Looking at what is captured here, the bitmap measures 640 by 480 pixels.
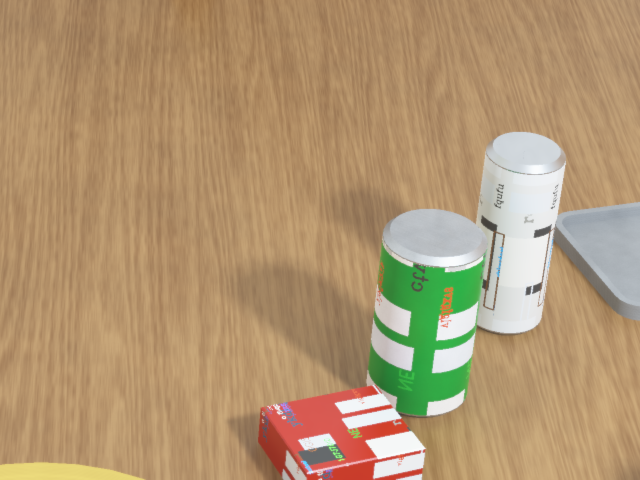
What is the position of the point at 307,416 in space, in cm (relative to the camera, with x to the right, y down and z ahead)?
(-0.8, 10.9, 139.2)

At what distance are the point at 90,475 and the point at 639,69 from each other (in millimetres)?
752

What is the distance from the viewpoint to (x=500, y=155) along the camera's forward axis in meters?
1.476

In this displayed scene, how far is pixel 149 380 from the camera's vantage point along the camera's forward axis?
1460 mm

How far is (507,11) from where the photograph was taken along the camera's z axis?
197.6cm

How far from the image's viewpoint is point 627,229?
5.466ft

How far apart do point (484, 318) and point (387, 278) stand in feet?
0.476

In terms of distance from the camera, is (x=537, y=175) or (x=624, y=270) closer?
(x=537, y=175)

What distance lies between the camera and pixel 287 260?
159.8 cm

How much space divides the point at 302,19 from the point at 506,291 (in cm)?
49.2

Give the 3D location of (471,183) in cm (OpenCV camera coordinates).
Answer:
(11.5, -4.3, 171.2)

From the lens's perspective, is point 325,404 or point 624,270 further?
point 624,270

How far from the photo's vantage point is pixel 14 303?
152.3cm

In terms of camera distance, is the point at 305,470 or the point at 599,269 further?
the point at 599,269

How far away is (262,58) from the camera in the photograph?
186.2cm

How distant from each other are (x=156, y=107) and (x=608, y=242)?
37.8cm

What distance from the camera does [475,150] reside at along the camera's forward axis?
175.7 centimetres
